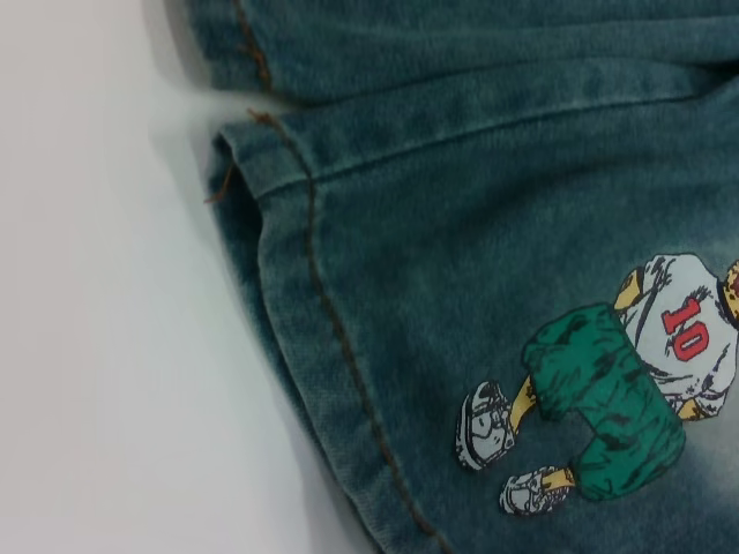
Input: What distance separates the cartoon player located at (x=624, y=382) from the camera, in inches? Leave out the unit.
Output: 8.4
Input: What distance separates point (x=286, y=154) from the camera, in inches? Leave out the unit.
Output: 6.9
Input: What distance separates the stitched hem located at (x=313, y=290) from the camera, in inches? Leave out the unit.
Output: 7.0
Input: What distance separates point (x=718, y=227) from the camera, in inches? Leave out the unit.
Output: 10.4
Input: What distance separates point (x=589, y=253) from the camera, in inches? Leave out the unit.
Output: 8.8
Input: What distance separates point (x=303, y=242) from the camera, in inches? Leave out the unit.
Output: 7.0
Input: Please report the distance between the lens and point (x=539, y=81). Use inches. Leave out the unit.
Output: 8.3
